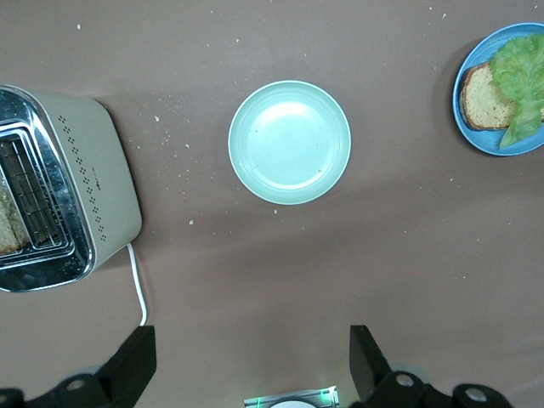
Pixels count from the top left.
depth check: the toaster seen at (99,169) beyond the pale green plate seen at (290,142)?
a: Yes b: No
b: No
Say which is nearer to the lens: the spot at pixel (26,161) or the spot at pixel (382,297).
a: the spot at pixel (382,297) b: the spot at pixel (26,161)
b: the spot at pixel (26,161)
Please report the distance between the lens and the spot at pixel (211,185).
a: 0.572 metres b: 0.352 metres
a: 0.572 metres
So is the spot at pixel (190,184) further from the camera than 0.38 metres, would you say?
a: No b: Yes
b: Yes
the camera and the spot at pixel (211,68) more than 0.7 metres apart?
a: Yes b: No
b: No
